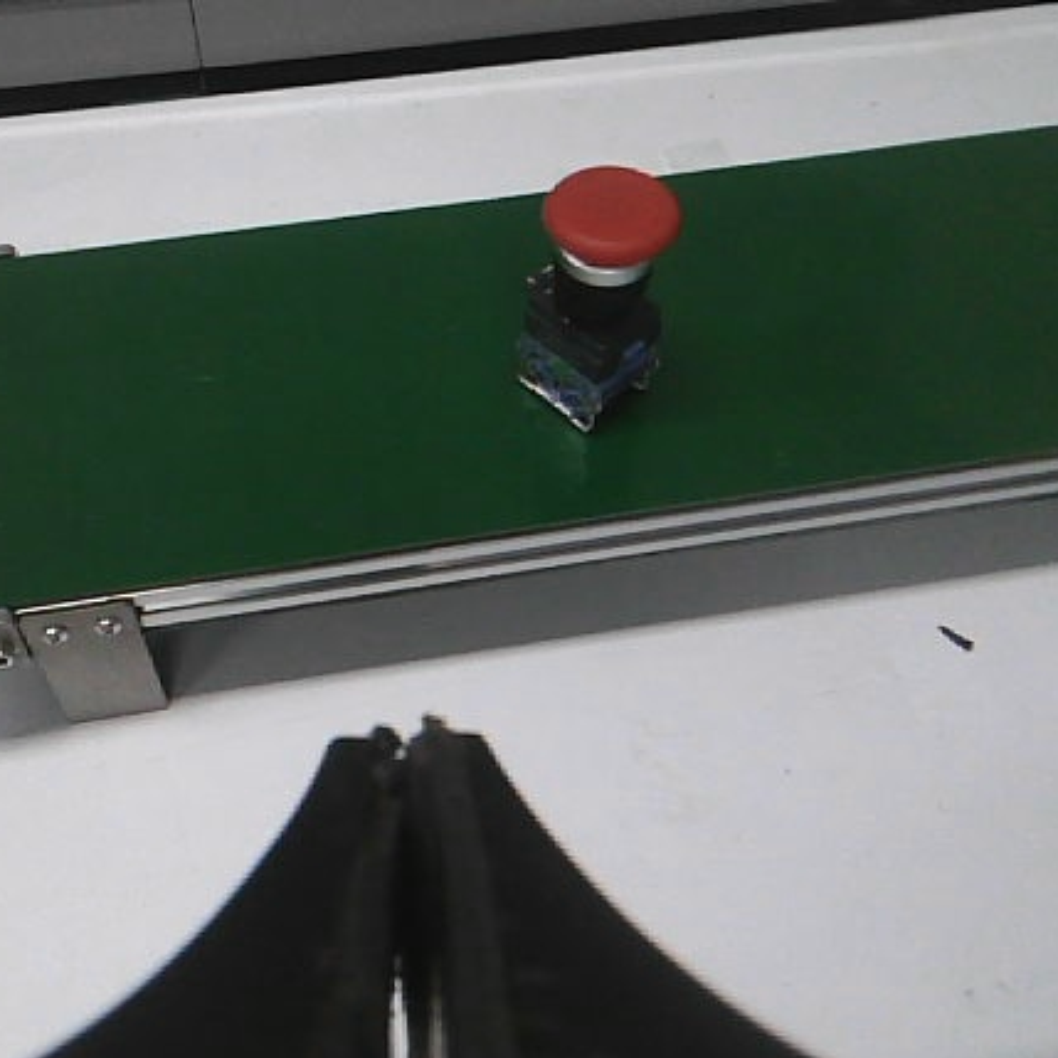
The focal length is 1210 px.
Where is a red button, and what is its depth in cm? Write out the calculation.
Location: (612, 215)
Edge pixels: (543, 217), (681, 217)
Size in pixels = 681 − 543 = 138 px
Actual size ≈ 3.9 cm
Distance from the camera = focal length × actual size ÷ size in pixels = 1210 × 3.9 ÷ 138 = 34.2 cm
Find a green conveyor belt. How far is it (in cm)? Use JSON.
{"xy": [16, 432], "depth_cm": 39.5}
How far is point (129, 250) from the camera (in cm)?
44.3
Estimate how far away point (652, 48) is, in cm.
63.6
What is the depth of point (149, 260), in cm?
44.0
